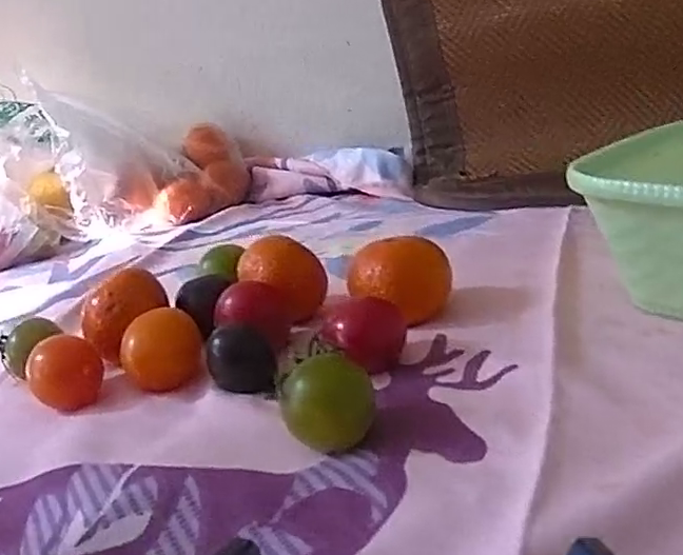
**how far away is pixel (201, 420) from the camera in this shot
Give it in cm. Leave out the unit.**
25.6

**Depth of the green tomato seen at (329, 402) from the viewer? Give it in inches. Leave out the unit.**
8.6

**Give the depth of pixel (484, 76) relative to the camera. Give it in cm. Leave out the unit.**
52.8

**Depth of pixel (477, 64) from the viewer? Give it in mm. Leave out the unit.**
527

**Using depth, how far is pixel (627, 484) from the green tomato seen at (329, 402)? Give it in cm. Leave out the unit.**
8.5

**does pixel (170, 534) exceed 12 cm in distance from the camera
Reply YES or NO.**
YES

